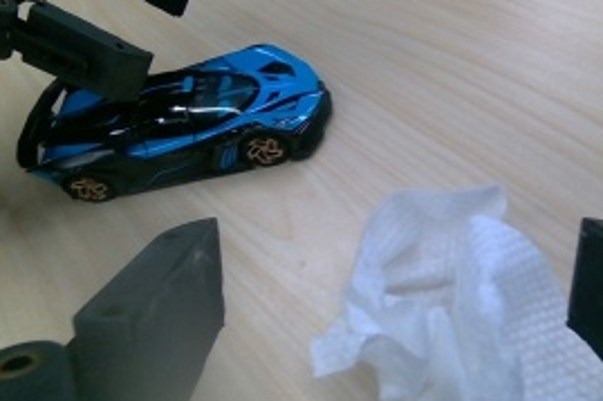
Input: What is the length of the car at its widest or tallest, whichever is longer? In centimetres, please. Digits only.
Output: 15.3
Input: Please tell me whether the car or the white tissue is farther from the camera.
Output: car
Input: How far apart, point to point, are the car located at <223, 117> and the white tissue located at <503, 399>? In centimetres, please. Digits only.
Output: 17.5
